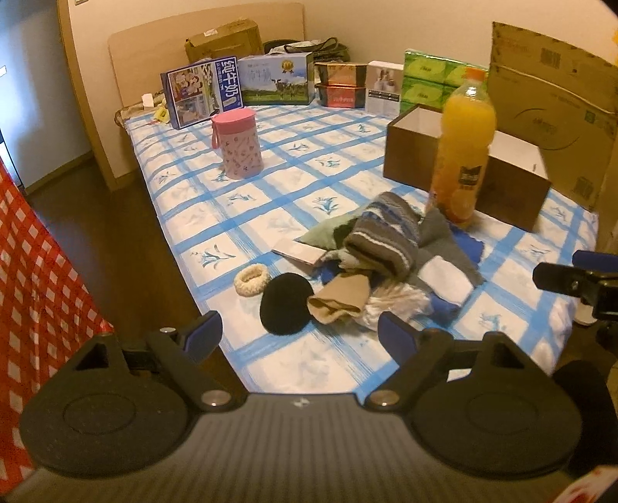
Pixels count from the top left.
Between the spot at (x=365, y=133) and the spot at (x=147, y=41), the one more in the foreground is the spot at (x=365, y=133).
Measured from the camera, the spot at (x=314, y=233) is 0.420 meters away.
The estimated distance from the spot at (x=61, y=171) to the spot at (x=147, y=41) is 1.831 meters.
In this image, the spot at (x=140, y=190) is behind the spot at (x=172, y=93) by roughly 0.837 meters.
Measured from the camera, the spot at (x=379, y=74) is 0.806 meters away.
Measured in 3D, the distance from the spot at (x=172, y=93) to the spot at (x=140, y=190) is 1.052 meters.
The estimated distance from the spot at (x=365, y=133) to the spot at (x=314, y=233) is 0.501 meters.
In this image, the depth of the spot at (x=61, y=171) is roughly 2.087 meters.
